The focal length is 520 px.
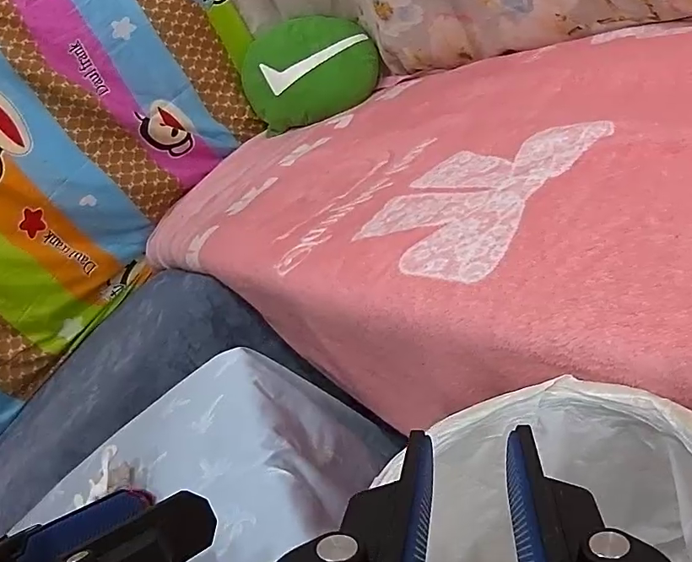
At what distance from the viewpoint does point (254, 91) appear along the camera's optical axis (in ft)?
4.201

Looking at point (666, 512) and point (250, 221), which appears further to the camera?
point (250, 221)

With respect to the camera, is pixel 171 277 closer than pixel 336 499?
No

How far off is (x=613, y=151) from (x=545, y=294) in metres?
0.203

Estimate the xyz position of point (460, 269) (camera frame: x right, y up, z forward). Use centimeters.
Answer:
(9.4, 1.0, 42.4)

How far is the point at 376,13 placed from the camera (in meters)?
1.089

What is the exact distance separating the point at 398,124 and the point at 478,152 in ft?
0.946

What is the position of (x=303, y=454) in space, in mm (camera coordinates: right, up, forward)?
(-44, -160, 473)

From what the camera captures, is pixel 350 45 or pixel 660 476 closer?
pixel 660 476

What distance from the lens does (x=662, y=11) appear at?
66.3 centimetres

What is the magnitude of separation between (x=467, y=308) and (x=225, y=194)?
32.48 inches

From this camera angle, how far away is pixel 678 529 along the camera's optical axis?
0.287 metres

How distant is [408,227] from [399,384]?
0.524 feet

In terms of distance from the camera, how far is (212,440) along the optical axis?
50.5 cm

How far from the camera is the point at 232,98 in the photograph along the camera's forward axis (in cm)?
128.5

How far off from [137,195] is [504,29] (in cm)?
87.4

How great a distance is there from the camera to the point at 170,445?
541 millimetres

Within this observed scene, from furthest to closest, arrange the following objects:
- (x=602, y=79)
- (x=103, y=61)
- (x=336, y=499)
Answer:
(x=103, y=61) → (x=602, y=79) → (x=336, y=499)

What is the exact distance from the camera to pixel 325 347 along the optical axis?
0.645 meters

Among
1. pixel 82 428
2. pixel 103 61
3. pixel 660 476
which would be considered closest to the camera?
pixel 660 476

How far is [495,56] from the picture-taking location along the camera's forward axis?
3.227ft

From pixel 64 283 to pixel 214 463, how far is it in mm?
805

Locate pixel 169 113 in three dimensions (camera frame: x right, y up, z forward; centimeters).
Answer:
(-44.2, 40.1, 117.7)
